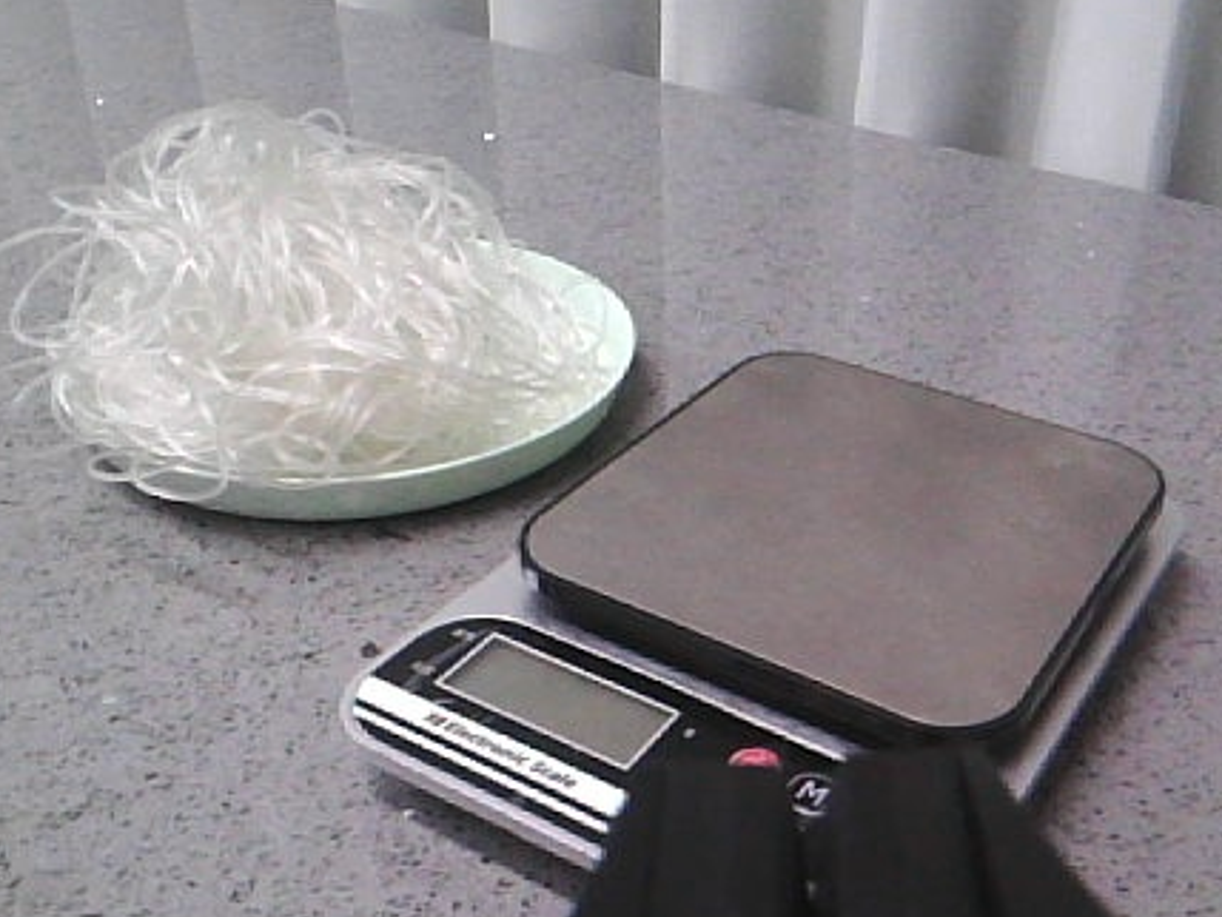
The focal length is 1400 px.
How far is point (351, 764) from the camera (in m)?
0.336
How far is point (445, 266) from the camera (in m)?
0.447
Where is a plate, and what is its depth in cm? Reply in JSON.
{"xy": [408, 488], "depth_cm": 40.9}
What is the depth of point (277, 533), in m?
0.416
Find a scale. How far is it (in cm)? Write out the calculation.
Pixel: (838, 559)
Edge pixels: (382, 656), (1179, 530)
Apparent size = sqrt((1179 - 382)^2 + (656 - 530)^2) = 807 px
Physical size ≈ 22.0 cm
Distance from the camera = focal length * physical size / apparent size = 1400 * 22.0 / 807 = 38.2 cm
